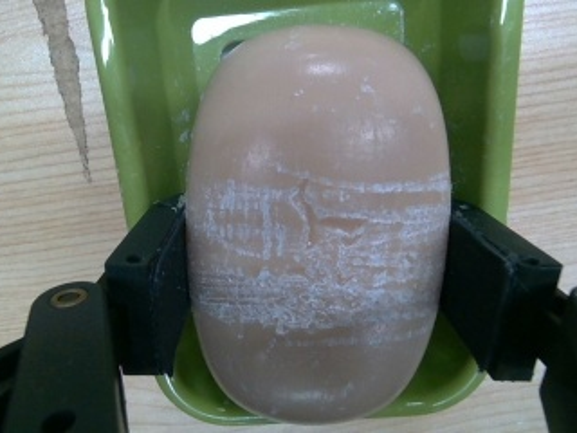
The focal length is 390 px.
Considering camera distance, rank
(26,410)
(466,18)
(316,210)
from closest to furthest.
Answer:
(26,410), (316,210), (466,18)

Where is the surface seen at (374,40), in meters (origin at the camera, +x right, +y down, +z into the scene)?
(0.015, -0.031, 0.070)

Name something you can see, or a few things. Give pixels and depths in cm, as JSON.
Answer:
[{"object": "green soap dish", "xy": [141, 118], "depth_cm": 9.1}]

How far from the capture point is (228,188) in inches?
2.62

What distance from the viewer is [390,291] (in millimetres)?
72

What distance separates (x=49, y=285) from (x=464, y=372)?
0.440 ft

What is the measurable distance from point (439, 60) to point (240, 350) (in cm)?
9.1

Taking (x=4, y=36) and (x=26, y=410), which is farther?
(x=4, y=36)

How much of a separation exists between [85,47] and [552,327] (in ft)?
0.45

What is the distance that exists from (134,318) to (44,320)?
1.4cm

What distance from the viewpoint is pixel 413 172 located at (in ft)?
0.22

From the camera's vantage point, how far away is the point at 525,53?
120 mm

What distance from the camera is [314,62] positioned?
0.07 meters

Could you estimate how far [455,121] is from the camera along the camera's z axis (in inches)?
4.10

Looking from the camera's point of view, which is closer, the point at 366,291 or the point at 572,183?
the point at 366,291

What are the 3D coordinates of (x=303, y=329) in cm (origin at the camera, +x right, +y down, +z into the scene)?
(0.3, 2.1, 7.3)

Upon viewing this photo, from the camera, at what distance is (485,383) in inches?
5.90

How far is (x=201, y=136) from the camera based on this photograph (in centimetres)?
6.9
